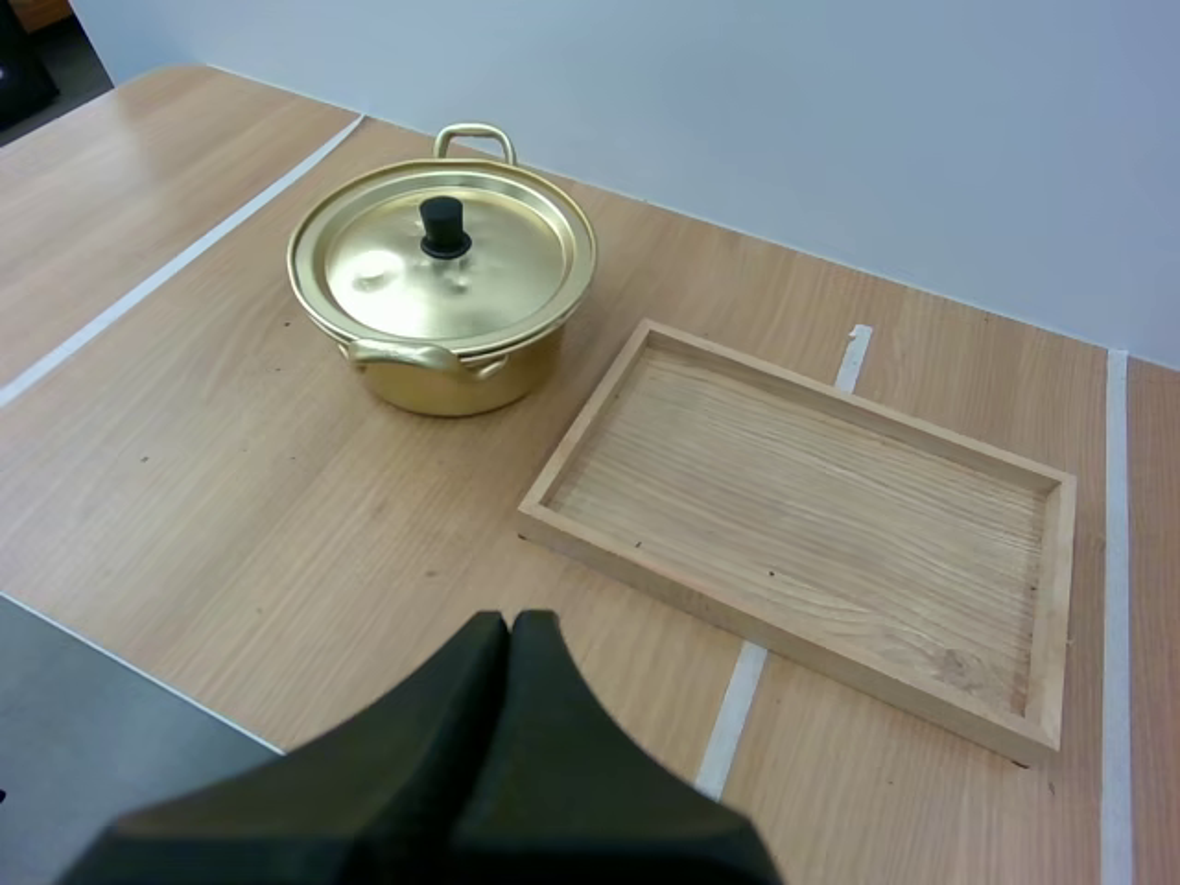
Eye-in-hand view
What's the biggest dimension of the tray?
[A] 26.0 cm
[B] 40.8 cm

[A] 26.0 cm

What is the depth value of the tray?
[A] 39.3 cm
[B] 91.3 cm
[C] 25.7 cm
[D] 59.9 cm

[A] 39.3 cm

